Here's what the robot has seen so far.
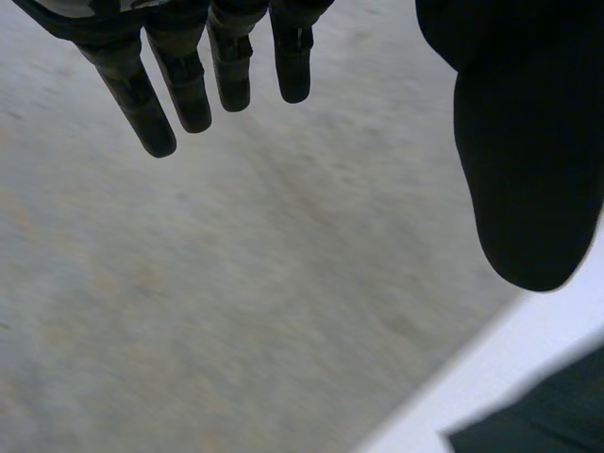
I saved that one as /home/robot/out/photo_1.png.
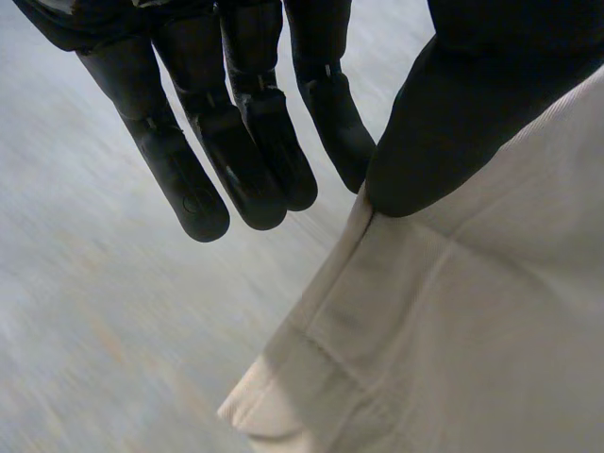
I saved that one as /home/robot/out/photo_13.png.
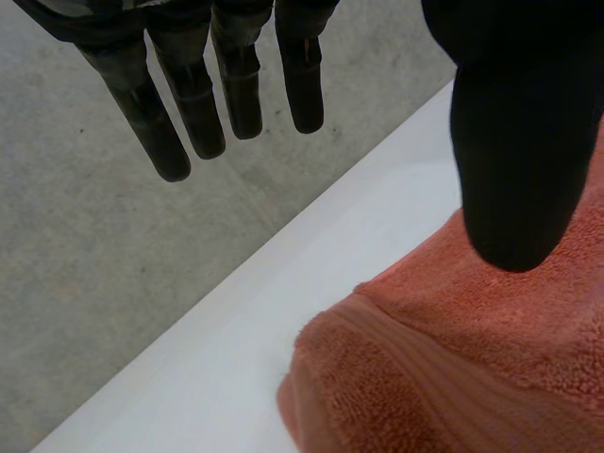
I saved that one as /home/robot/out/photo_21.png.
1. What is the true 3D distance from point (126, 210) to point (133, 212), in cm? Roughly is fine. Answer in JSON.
{"value_cm": 1}
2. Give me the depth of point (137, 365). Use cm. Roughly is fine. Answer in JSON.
{"value_cm": 55}
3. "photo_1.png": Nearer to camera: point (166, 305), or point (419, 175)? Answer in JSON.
{"value": "point (166, 305)"}
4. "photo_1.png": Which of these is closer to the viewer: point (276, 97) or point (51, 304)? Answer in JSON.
{"value": "point (51, 304)"}
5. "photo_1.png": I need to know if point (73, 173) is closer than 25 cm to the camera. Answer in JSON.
{"value": false}
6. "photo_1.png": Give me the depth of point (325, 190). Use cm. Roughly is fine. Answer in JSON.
{"value_cm": 64}
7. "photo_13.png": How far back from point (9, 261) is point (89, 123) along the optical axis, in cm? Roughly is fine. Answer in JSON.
{"value_cm": 11}
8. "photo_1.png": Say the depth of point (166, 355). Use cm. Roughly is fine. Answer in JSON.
{"value_cm": 55}
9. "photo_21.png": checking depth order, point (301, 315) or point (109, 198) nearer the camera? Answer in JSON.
{"value": "point (301, 315)"}
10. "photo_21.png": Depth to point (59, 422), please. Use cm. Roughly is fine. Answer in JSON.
{"value_cm": 56}
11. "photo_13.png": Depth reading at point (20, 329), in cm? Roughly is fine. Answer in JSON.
{"value_cm": 59}
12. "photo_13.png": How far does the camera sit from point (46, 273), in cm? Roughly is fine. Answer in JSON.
{"value_cm": 63}
